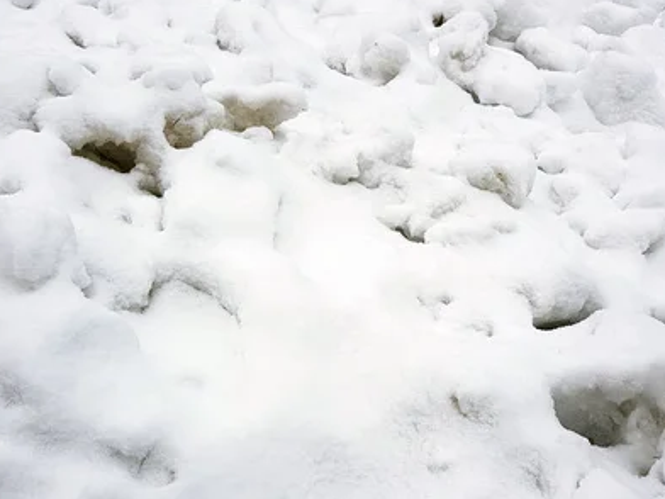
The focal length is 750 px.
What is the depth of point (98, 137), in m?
1.183
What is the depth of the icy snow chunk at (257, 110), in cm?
131.8
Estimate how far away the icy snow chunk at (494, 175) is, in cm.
126.3
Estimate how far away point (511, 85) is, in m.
1.527
